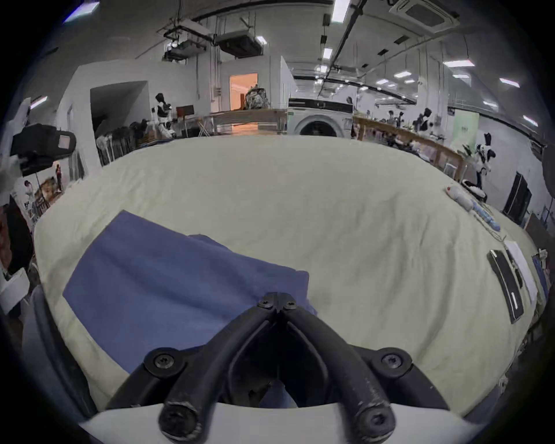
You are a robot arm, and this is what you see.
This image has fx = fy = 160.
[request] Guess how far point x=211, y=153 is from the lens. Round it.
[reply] 52 cm
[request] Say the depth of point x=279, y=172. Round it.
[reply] 36 cm
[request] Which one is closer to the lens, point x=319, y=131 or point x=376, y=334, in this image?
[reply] Point x=376, y=334
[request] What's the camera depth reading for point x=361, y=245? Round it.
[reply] 18 cm
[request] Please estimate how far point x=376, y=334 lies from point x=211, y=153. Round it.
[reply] 63 cm
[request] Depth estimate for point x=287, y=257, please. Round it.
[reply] 18 cm
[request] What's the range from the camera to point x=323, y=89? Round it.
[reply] 585 cm
